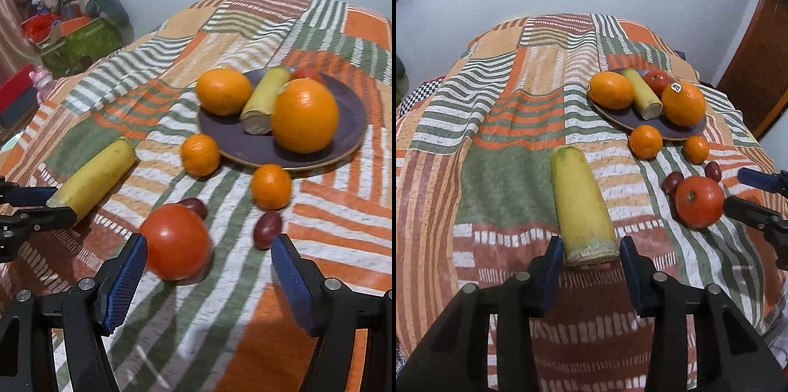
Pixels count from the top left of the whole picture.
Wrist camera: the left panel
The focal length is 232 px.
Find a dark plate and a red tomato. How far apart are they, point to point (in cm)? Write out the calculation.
Dark plate: at (350, 132), depth ≈ 19.4 cm
Red tomato: at (177, 241), depth ≈ 13.0 cm
Difference in the image plane ≈ 17.8 cm
Depth difference = 19.4 − 13.0 = 6.4 cm
Total distance = √(difference in the image plane² + depth difference²) = √(17.8² + 6.4²) = 18.9 cm
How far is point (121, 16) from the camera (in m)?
1.17
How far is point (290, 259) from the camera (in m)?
0.09
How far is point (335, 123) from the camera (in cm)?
16.6
